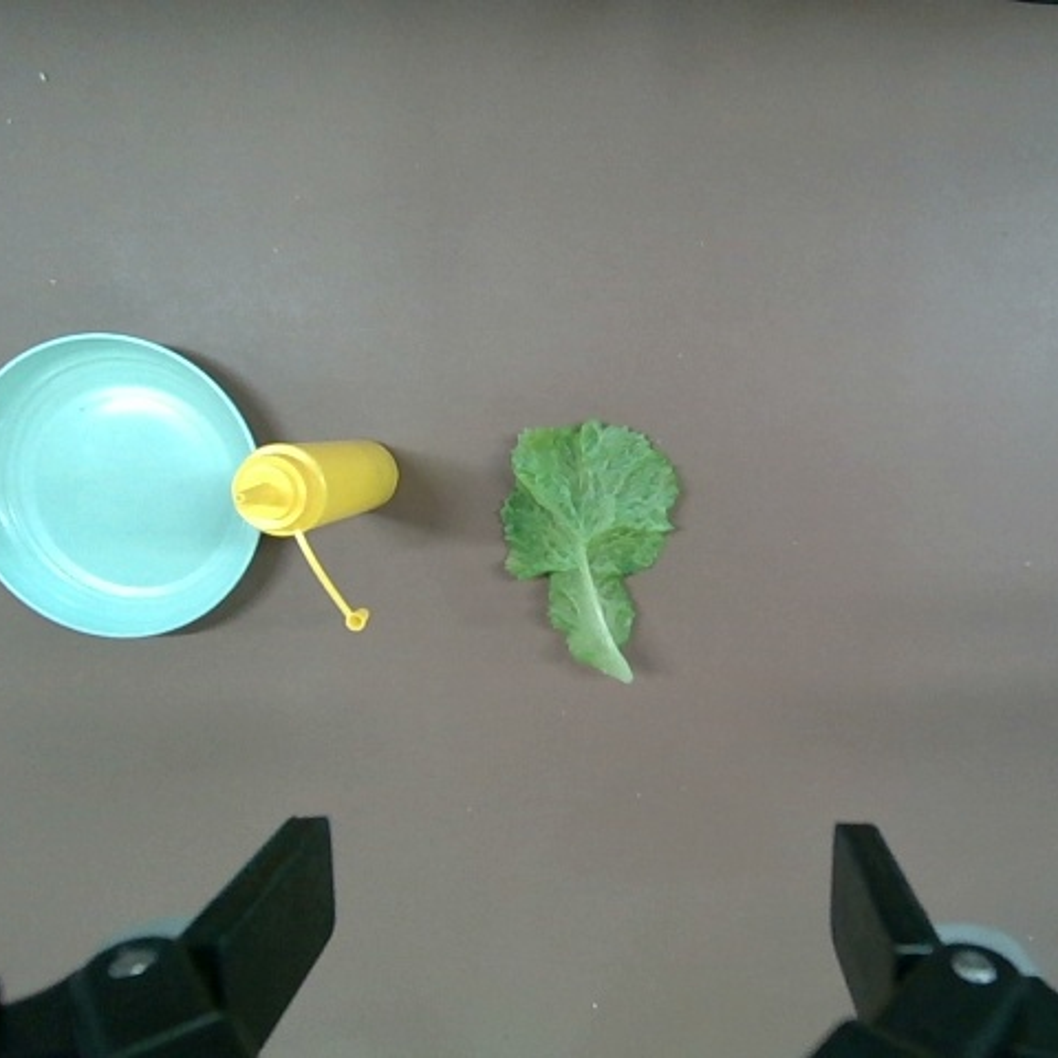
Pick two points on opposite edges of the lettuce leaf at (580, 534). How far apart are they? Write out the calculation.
Physical span ≈ 13.9 cm
Edges: (555, 626), (610, 426)
Span in the image = √((610 - 555)² + (626 - 426)²) = 207 px
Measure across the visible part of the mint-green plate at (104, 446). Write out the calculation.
Physical span ≈ 19.9 cm
Edges: (96, 333), (117, 636)
Span in the image = √((117 - 96)² + (636 - 333)²) = 304 px
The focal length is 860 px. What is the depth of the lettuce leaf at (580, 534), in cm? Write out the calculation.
Depth = focal length × physical span / span in the image = 860 × 13.9 / 207 = 57.7 cm
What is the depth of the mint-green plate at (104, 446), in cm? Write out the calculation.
Depth = focal length × physical span / span in the image = 860 × 19.9 / 304 = 56.3 cm
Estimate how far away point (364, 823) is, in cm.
61.0
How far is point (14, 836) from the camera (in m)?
0.612
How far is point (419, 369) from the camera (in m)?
0.564
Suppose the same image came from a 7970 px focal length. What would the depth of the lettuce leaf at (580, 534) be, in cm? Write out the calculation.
Depth = focal length × physical span / span in the image = 7970 × 13.9 / 207 = 535.2 cm
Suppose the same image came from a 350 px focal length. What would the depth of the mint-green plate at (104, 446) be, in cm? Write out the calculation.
Depth = focal length × physical span / span in the image = 350 × 19.9 / 304 = 22.9 cm
